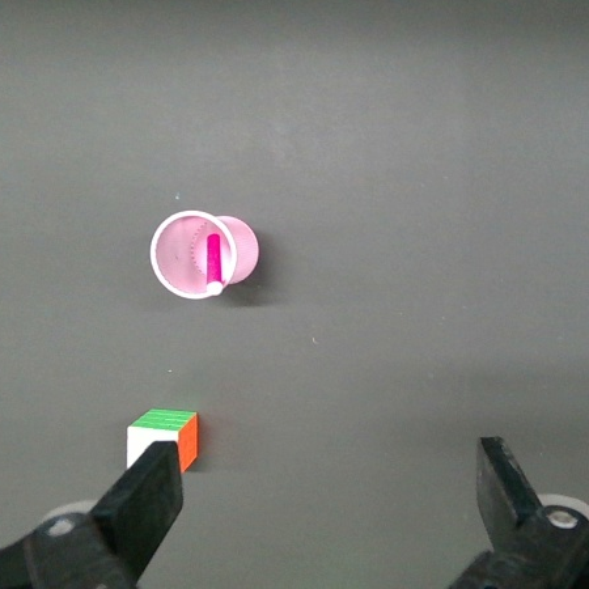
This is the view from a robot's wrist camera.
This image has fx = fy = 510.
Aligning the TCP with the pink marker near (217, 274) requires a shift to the left.
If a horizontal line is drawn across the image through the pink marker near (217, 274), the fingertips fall below it.
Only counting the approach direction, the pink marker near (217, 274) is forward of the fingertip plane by 36.5 cm.
